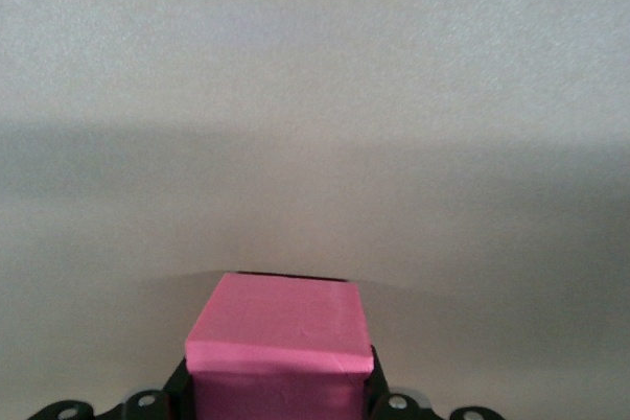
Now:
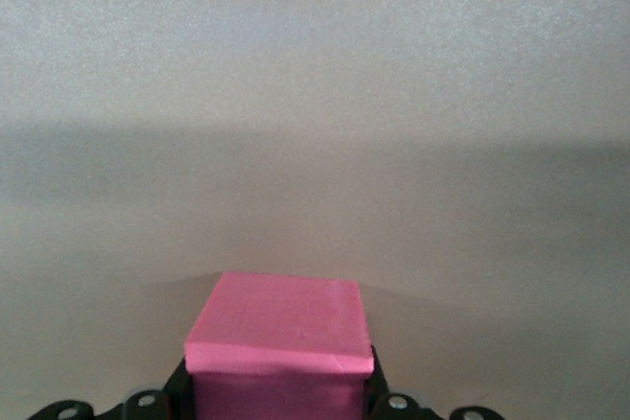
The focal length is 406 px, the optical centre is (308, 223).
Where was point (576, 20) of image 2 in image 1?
[556, 110]
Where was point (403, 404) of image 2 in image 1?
on the gripper
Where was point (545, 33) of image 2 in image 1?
[530, 121]
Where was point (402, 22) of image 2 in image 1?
[405, 110]
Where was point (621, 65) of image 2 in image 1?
[594, 148]
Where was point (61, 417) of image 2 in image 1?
on the gripper
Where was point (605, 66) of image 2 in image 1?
[581, 149]
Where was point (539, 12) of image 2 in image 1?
[524, 103]
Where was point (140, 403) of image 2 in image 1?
on the gripper
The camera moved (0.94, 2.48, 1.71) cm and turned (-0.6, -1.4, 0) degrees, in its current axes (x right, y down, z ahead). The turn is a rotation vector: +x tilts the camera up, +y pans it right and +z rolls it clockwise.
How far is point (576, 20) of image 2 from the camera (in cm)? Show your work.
Match in image 1: (556, 110)
Lens distortion: small
With the camera's turn undone = (556, 110) rotated by (0.6, 1.4, 0) degrees = (571, 104)
Disparity in y = 104 - 20 = 84 px
Pixels from centre = 104 - 223 = -119 px
Depth = (focal length * move down - pixels from centre * move ahead) / disparity = (406 * 2.48 - (-119) * 1.71) / 84 = (1006.88 - (-203.49)) / 84 = 1210.37 / 84 = 14.4 cm
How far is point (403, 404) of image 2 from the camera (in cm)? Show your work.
Match in image 1: it moves with the camera, so can't triangulate
Estimated depth ≈ 11.3 cm
